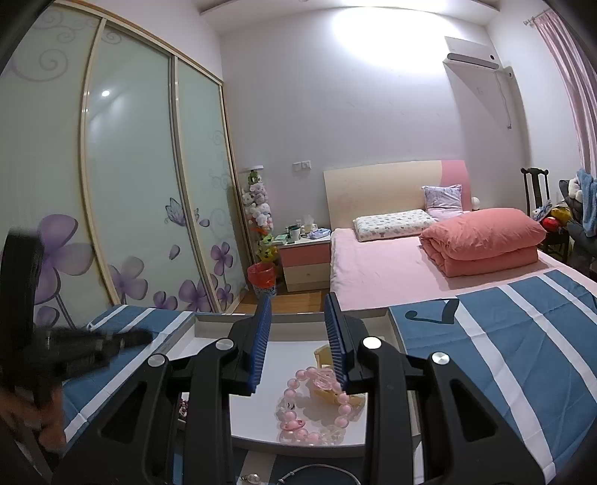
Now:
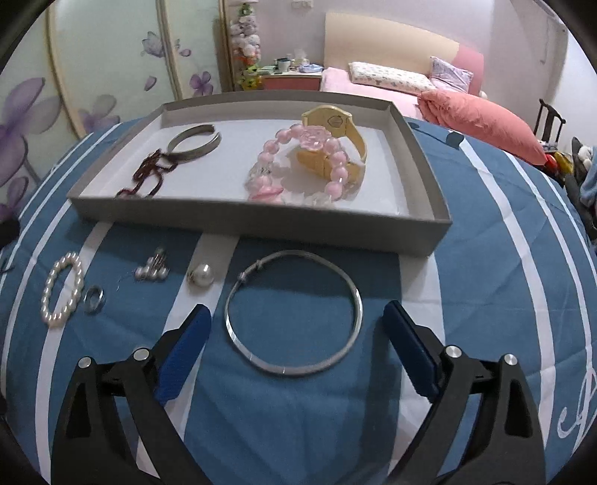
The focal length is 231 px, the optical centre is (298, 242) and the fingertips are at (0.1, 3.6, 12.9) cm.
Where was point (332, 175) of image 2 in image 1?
[339, 410]
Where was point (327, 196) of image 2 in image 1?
[337, 427]
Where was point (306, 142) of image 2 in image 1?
[319, 383]
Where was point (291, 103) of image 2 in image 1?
[306, 325]
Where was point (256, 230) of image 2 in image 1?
[288, 453]
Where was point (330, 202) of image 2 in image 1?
[340, 429]
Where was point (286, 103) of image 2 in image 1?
[302, 325]
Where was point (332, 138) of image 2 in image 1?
[338, 381]
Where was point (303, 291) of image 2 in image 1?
out of view
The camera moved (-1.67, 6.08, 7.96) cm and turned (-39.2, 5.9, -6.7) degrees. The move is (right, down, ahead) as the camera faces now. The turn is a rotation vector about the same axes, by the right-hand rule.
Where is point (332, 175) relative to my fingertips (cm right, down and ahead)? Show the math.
Same point in image 1: (339, 410)
Lens distortion: too large to triangulate
Depth ≈ 14.8 cm
Right of the camera ≈ 2.3 cm
Down from the camera ≈ -4.5 cm
From the fingertips = (right, down, depth) - fingertips = (2.3, -4.5, 14.8) - (0.1, 3.6, 12.9) = (2.2, -8.1, 1.9) cm
Would closing now pinch that exact spot? no
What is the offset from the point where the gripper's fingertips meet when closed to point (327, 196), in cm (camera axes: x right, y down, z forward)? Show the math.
Same point in image 1: (337, 427)
Lens distortion: too large to triangulate
Depth ≈ 14.4 cm
Right of the camera = (x - centre x) * depth / focal length = (327 - 298) * 14.4 / 231 = 1.8 cm
Down from the camera = (y - centre y) * depth / focal length = (196 - 242) * 14.4 / 231 = -2.9 cm
From the fingertips = (right, down, depth) - fingertips = (1.8, -2.9, 14.4) - (0.1, 3.6, 12.9) = (1.7, -6.5, 1.5) cm
Would closing now pinch that exact spot? no
